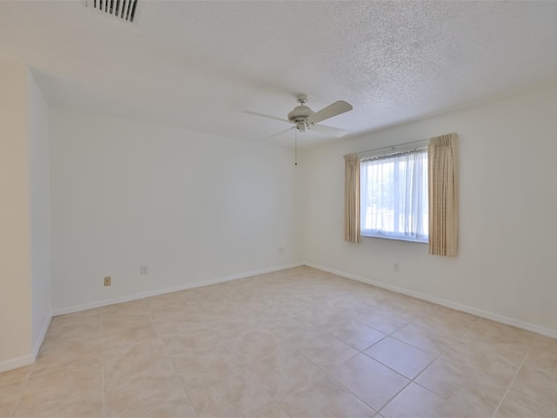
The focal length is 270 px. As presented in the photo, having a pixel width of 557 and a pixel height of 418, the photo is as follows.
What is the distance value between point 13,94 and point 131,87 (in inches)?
33.4

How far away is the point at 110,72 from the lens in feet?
7.73

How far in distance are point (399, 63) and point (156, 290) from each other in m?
3.94

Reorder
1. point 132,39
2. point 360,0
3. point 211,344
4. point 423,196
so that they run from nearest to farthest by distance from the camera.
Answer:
1. point 360,0
2. point 132,39
3. point 211,344
4. point 423,196

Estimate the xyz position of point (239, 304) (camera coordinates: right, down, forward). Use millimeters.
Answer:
(-482, 1213, 3425)

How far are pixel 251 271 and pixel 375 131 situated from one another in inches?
122

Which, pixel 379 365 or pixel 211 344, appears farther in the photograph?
pixel 211 344

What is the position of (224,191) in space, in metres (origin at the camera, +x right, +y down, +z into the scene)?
(-0.88, -0.28, 4.46)

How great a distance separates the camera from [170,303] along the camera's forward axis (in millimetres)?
3499

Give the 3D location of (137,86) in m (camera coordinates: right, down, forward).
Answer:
(-1.33, -1.16, 2.62)

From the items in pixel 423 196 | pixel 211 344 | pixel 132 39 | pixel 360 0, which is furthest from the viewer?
pixel 423 196

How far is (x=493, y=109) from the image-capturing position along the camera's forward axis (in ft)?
9.20

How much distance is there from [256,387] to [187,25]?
2464mm

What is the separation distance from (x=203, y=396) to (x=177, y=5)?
2.45 meters

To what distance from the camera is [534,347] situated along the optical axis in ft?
7.43

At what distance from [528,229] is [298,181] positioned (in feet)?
11.9

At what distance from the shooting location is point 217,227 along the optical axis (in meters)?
4.41

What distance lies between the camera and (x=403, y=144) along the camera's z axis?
143 inches

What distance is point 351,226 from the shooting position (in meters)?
4.35

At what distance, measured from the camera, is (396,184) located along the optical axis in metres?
3.72

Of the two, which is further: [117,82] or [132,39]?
[117,82]

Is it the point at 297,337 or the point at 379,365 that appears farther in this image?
the point at 297,337

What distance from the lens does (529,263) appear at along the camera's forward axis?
2583mm
